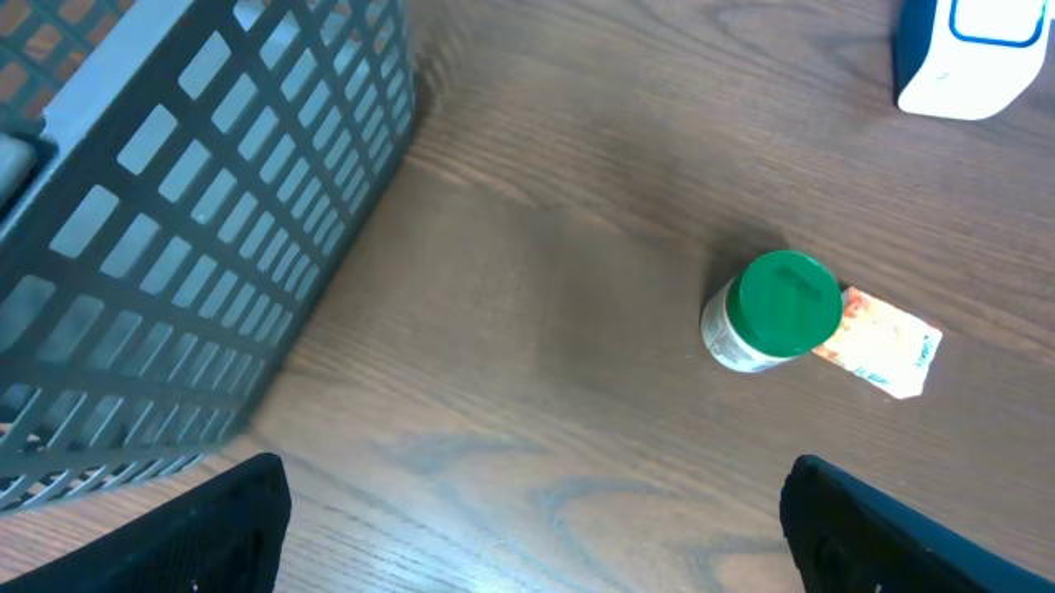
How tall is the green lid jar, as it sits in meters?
approx. 0.085 m
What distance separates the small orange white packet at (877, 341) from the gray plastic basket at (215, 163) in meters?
approx. 0.420 m
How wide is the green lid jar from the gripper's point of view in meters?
approx. 0.063 m
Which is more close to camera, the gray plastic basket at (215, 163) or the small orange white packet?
the gray plastic basket
